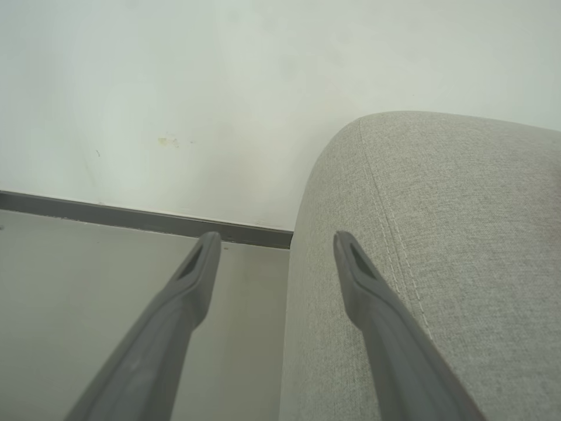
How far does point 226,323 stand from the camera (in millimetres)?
482

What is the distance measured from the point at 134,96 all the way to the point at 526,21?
20.75 inches

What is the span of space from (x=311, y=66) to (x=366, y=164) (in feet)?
0.685

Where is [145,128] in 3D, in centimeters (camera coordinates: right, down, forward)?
(-22.0, -13.2, 48.4)

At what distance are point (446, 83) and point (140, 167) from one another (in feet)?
1.652

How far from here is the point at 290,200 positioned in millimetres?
540

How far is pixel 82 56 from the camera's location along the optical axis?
1.393ft

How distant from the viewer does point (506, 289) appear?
0.127m

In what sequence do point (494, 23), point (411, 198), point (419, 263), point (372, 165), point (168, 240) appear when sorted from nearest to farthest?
1. point (419, 263)
2. point (411, 198)
3. point (372, 165)
4. point (494, 23)
5. point (168, 240)

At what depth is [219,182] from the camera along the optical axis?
1.753 feet

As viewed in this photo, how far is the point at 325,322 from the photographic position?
0.181 meters

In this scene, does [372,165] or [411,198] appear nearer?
[411,198]

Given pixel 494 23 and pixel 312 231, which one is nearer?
pixel 312 231

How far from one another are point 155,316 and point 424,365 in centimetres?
6.5

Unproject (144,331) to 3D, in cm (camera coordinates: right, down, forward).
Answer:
(-3.3, 2.9, 6.7)

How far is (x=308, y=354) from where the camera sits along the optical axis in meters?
0.188

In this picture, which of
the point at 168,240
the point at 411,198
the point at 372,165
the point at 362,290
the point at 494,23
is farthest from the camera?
the point at 168,240

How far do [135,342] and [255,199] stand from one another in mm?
487

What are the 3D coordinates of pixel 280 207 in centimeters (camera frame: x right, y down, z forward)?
(-0.2, -0.6, 55.3)

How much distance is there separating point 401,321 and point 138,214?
0.626 metres

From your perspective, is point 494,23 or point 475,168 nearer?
point 475,168

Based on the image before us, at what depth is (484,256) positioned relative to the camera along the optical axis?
14.4cm

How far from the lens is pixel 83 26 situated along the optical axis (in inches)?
15.75
